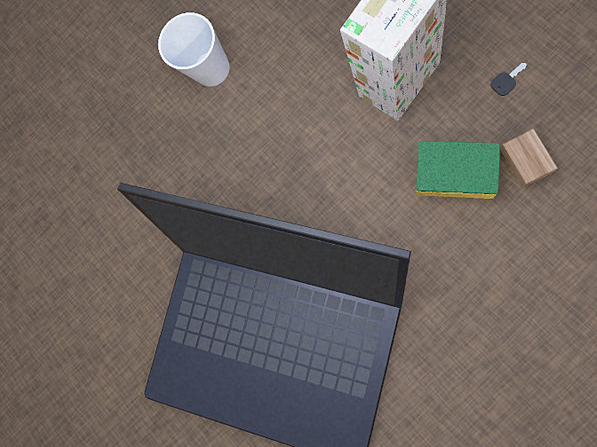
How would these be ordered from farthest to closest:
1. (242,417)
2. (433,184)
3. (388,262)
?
1. (242,417)
2. (433,184)
3. (388,262)

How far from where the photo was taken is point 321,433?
23.65 inches

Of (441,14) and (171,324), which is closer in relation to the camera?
(441,14)

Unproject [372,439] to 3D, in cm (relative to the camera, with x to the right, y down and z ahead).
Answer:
(9.1, 26.5, 59.7)

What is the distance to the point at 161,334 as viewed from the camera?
666 millimetres

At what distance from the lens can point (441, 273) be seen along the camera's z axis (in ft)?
1.981

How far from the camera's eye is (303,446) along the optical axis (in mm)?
604

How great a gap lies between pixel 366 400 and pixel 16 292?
0.526 metres

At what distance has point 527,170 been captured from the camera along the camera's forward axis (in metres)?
0.574

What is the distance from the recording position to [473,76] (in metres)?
0.627

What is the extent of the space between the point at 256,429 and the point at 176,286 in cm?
21.2

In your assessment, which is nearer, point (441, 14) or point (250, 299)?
point (441, 14)

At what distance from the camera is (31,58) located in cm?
79.0

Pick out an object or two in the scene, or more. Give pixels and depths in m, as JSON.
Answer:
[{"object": "box", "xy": [394, 50], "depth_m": 0.474}, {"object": "cup", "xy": [192, 47], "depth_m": 0.697}, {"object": "block", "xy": [528, 158], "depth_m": 0.576}, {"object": "sponge", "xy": [457, 169], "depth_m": 0.582}]

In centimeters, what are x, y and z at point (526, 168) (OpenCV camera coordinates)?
(27.4, -6.7, 57.5)

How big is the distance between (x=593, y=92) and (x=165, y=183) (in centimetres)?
57.7

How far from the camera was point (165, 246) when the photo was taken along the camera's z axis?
69.5 centimetres

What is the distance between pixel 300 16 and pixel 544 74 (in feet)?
1.108
